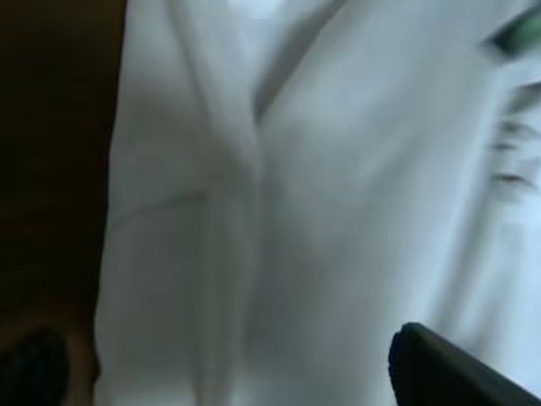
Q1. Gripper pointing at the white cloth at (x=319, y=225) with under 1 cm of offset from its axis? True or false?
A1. false

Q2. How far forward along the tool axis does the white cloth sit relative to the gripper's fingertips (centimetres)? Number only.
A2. 6.6

